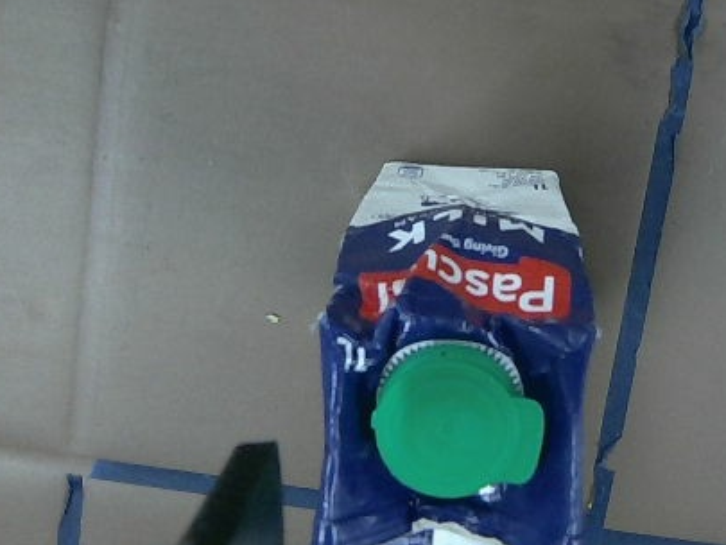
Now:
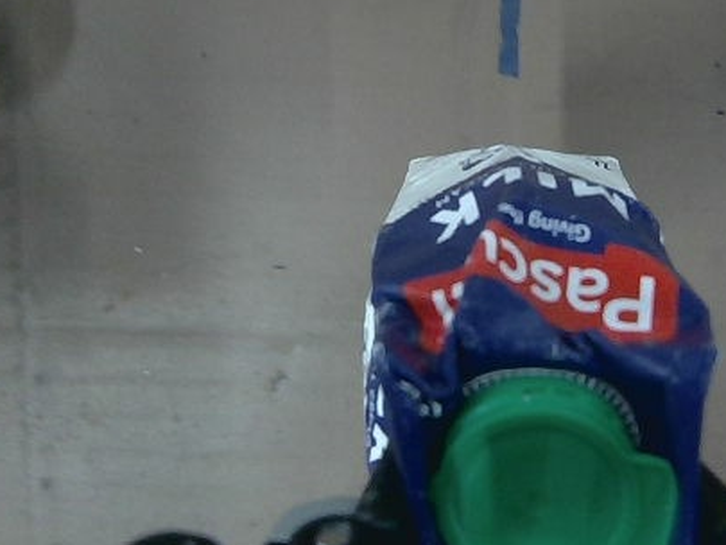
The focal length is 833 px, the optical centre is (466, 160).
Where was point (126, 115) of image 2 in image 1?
out of view
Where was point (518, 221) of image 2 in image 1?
moved
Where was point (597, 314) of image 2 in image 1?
moved
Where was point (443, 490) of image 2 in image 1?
moved
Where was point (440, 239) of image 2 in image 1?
moved
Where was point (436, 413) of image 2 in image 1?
moved
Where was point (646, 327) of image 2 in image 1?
moved
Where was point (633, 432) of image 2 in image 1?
moved
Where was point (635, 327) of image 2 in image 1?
moved
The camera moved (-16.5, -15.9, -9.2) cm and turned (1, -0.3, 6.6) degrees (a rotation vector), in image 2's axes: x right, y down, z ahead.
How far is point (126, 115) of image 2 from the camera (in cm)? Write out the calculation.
Same point in image 1: out of view, so can't triangulate
Depth ~ 41.6 cm
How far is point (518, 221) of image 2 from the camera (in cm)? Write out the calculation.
Same point in image 1: it moved, so can't triangulate
Depth ~ 15.7 cm
